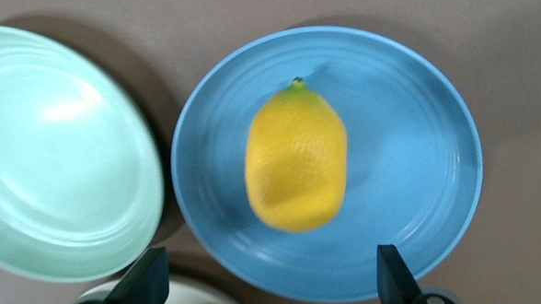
Input: Want the mint-green plate at column 64, row 175 closer to the image centre? Push it from which side, left or right?
(a) left
(b) right
Output: a
Input: In a 1x2 grid whose cells are indexed by decreasing x, which cell contains the blue plate at column 414, row 138, column 0 or column 1?
(a) column 0
(b) column 1
Output: a
